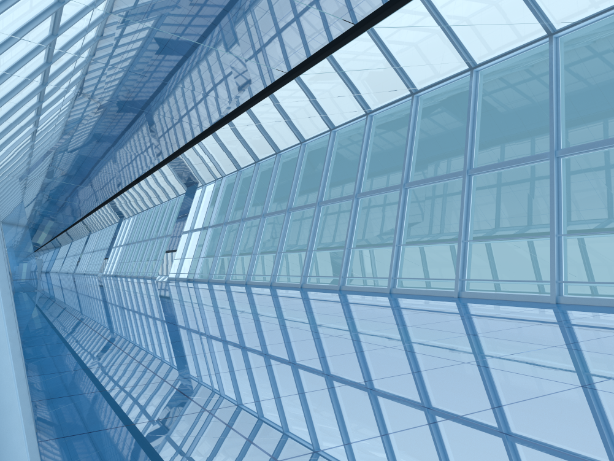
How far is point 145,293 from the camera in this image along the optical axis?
16.0 meters

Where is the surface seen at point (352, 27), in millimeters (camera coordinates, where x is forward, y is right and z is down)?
(6567, 617, -2640)

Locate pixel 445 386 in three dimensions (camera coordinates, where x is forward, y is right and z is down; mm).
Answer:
(3734, 876, 933)

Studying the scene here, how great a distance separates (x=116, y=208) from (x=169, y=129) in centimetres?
1996

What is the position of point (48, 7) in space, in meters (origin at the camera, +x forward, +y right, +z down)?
(6.67, -3.62, -2.99)

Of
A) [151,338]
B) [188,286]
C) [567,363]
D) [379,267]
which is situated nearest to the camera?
[567,363]

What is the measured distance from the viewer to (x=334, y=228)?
41.0m

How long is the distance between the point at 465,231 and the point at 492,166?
1.32 meters

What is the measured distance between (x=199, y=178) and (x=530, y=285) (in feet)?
130

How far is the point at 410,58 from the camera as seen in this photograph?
8.50 m

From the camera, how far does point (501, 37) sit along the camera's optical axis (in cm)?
833

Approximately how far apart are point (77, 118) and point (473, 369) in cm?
1067

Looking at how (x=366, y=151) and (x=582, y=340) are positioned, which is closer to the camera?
(x=582, y=340)

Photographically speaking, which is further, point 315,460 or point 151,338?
point 151,338

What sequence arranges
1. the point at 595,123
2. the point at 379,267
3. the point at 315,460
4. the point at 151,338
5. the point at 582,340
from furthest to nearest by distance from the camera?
the point at 595,123
the point at 379,267
the point at 151,338
the point at 582,340
the point at 315,460

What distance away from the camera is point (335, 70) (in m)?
8.20

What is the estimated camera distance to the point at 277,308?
9564mm

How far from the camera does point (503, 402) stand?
330 cm

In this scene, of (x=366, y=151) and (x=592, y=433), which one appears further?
(x=366, y=151)

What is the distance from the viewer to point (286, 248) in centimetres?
3843

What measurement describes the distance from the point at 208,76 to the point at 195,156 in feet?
23.0

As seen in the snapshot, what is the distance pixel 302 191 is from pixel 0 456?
3927 cm

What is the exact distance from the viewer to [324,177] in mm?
15831
